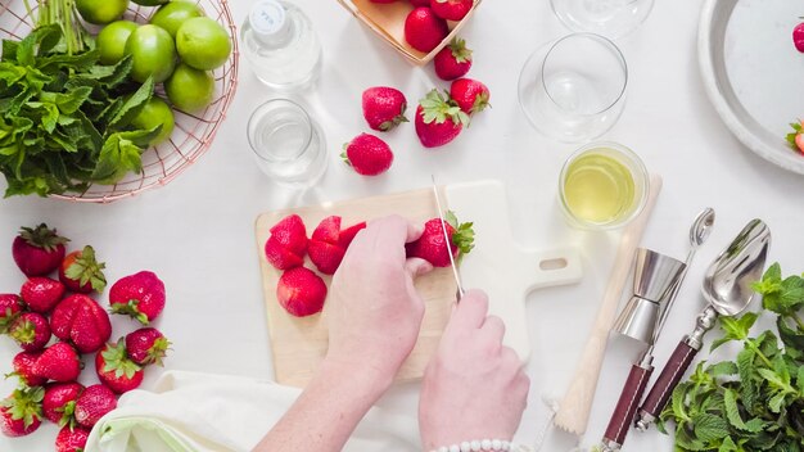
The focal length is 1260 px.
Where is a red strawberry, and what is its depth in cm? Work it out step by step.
Location: (438, 242)
Edge pixels: (407, 254), (473, 231)
Size in pixels = √((473 − 407)² + (254 − 231)²) = 70 px
Actual size ≈ 5.5 cm
Distance from the camera = focal length × actual size / size in pixels = 1260 × 5.5 / 70 = 99.0 cm
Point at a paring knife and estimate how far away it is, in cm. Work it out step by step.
Location: (447, 240)
Edge pixels: (432, 175), (460, 299)
Size in pixels = √((460 − 432)² + (299 − 175)²) = 127 px
Actual size ≈ 10.2 cm
Distance from the camera = focal length × actual size / size in pixels = 1260 × 10.2 / 127 = 101.2 cm
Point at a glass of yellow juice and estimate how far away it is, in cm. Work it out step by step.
Location: (603, 186)
Edge pixels: (565, 215), (640, 159)
Size in pixels = √((640 − 565)² + (215 − 159)²) = 94 px
Actual size ≈ 7.5 cm
Distance from the camera = focal length × actual size / size in pixels = 1260 × 7.5 / 94 = 100.5 cm
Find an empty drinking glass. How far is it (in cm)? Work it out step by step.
Location: (574, 87)
Edge pixels: (533, 126), (617, 48)
Size in pixels = √((617 − 533)² + (126 − 48)²) = 115 px
Actual size ≈ 9.4 cm
Distance from the camera = focal length × actual size / size in pixels = 1260 × 9.4 / 115 = 103.0 cm
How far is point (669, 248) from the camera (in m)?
1.038
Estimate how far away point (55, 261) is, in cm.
102.9
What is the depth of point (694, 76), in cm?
104.2
